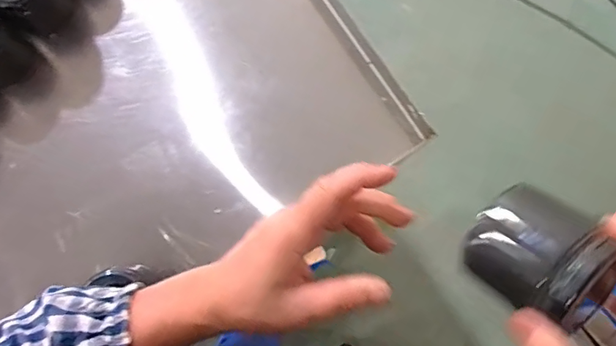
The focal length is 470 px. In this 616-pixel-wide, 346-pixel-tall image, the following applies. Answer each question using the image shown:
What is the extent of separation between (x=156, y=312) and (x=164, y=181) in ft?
0.76

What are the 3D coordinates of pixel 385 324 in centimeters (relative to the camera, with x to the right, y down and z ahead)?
(20.7, 40.7, 128.0)

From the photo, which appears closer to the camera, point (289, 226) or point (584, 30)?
point (289, 226)

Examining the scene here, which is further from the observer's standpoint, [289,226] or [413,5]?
[413,5]

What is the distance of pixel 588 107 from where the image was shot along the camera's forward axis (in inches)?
62.30

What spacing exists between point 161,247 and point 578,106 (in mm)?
1536

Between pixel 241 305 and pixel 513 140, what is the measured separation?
1630mm

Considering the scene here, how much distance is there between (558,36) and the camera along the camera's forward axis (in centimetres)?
152.6

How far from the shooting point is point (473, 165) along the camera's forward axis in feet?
5.74

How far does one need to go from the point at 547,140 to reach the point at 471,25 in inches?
19.57

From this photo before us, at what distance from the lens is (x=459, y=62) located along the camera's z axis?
1.60 metres

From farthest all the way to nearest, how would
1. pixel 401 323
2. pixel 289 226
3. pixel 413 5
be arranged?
1. pixel 413 5
2. pixel 401 323
3. pixel 289 226

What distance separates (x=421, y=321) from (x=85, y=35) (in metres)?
1.05

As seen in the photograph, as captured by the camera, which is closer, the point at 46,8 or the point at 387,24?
the point at 46,8

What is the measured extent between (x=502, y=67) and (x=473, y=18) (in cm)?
20.3

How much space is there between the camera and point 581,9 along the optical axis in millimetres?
1466

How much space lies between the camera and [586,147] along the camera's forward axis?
162.3cm

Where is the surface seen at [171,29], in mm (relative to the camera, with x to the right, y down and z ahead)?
(-164, -173, 564)

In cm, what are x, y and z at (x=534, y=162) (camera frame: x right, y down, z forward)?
(81.3, -3.6, 170.3)

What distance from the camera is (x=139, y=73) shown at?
0.55m

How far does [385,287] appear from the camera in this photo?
0.27m

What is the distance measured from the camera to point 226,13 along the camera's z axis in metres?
0.57

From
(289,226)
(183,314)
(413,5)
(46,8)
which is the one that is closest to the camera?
(289,226)
